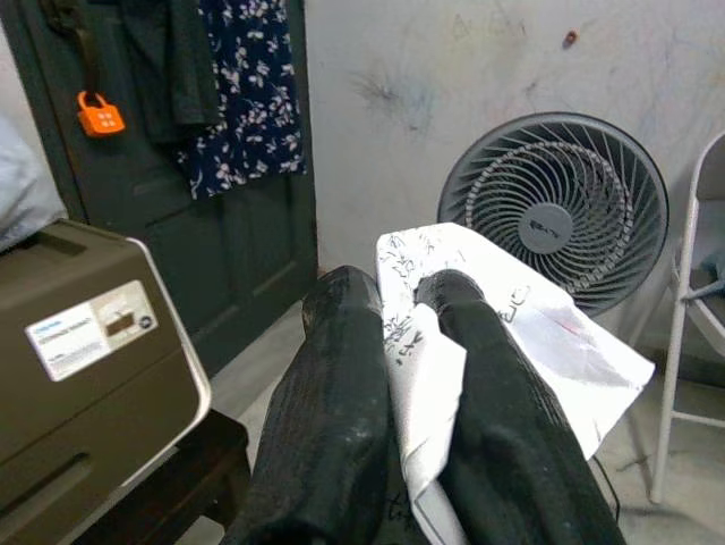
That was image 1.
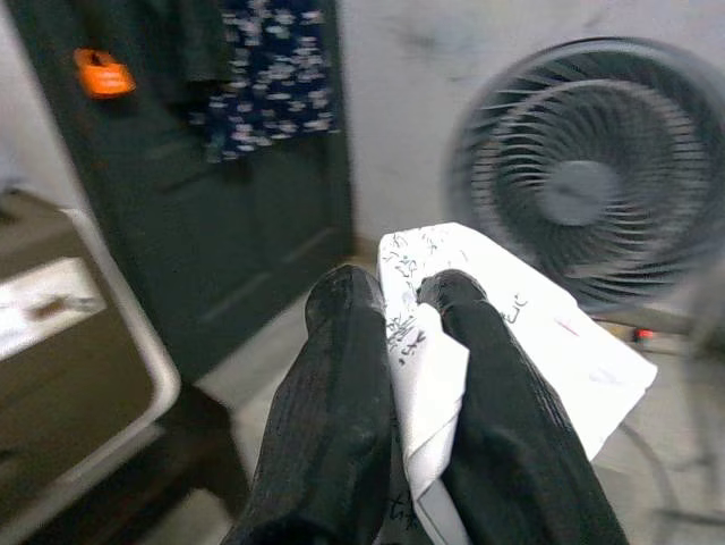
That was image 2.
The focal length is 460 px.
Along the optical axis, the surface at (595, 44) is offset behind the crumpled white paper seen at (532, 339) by 30.1 cm.
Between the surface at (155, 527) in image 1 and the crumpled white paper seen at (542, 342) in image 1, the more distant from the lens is the surface at (155, 527) in image 1.
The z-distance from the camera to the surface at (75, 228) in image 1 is 48.8 cm.
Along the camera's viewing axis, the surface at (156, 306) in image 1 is 45.2 cm out.
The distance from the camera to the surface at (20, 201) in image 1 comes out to 45.6 cm.
